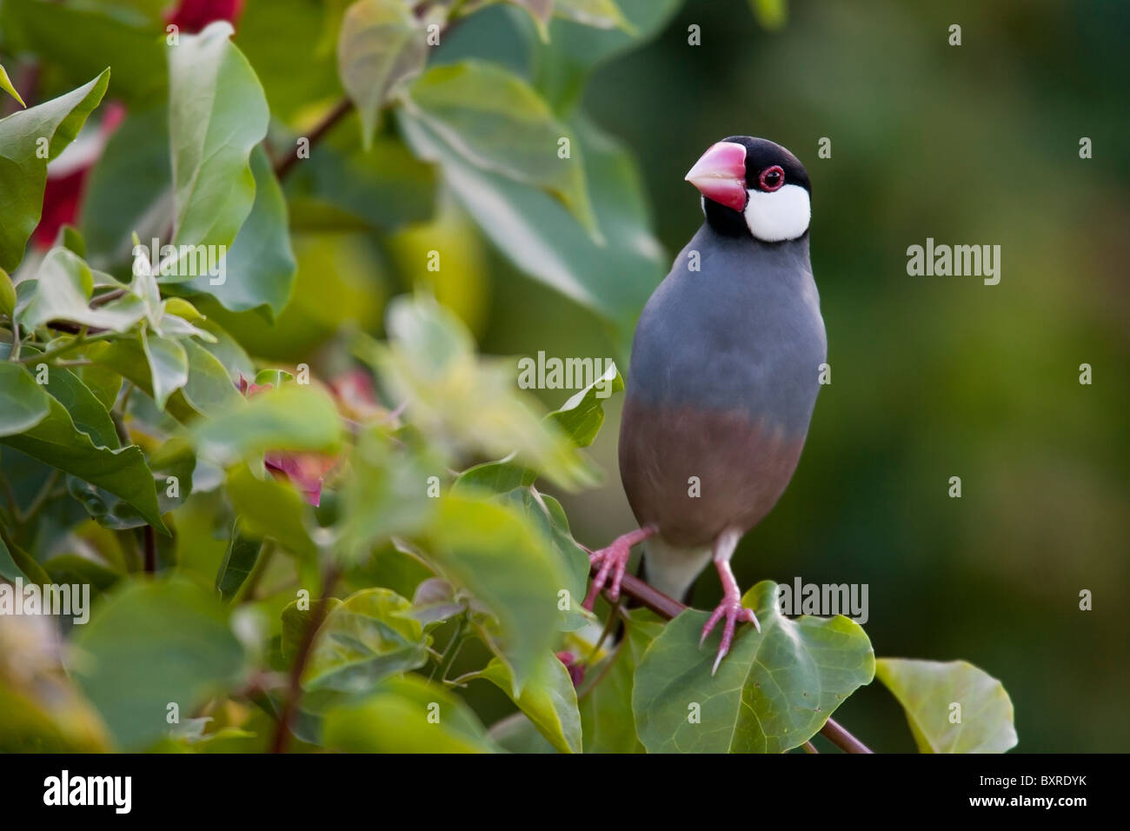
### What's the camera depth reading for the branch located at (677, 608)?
approx. 36.2 cm

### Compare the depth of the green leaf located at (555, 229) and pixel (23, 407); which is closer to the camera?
pixel (23, 407)

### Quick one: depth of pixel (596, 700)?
approx. 36.4 cm

